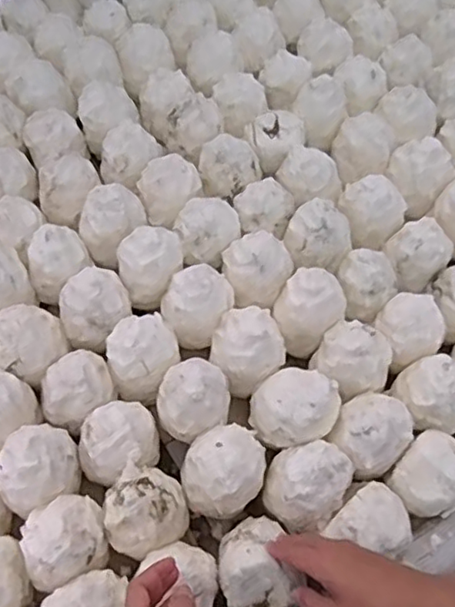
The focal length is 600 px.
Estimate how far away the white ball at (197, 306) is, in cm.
74.2
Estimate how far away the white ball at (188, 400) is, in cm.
68.1
